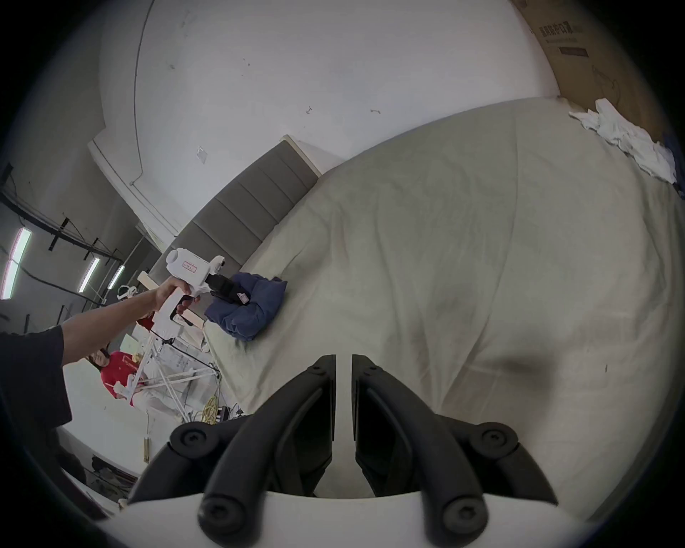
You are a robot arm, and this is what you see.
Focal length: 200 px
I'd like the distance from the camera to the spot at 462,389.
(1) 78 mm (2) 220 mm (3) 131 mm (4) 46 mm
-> 3
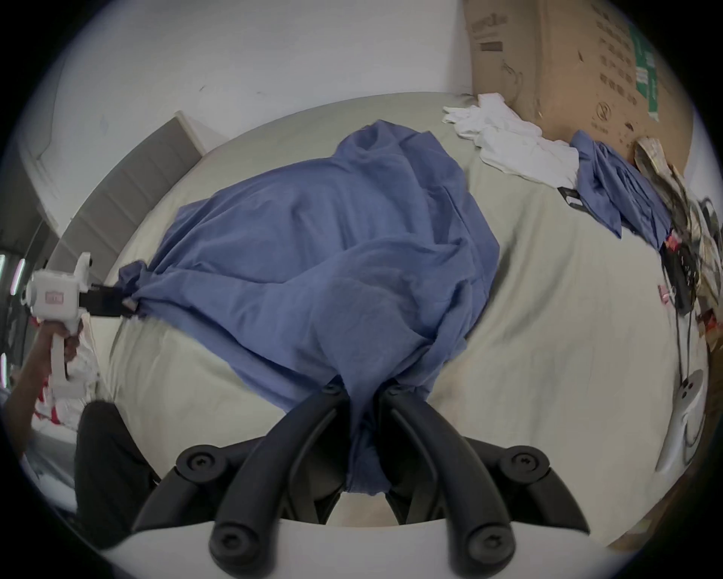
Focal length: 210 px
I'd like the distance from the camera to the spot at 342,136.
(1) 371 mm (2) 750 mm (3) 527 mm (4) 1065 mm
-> 1
